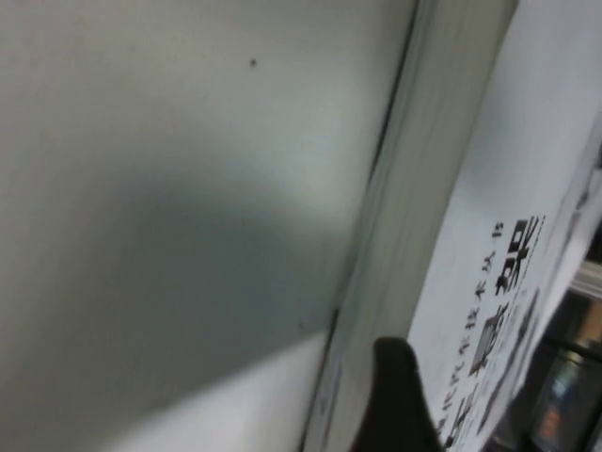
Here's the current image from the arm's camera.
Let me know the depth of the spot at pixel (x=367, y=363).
The spot at pixel (x=367, y=363) sits about 146 mm away.

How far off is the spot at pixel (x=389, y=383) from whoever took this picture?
Its depth is about 90 mm.

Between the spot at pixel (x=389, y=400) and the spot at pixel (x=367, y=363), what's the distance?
Approximately 62 mm.

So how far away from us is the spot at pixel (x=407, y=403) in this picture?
It's about 84 mm away.

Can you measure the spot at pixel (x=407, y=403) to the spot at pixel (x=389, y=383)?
Best guess: 6 mm.

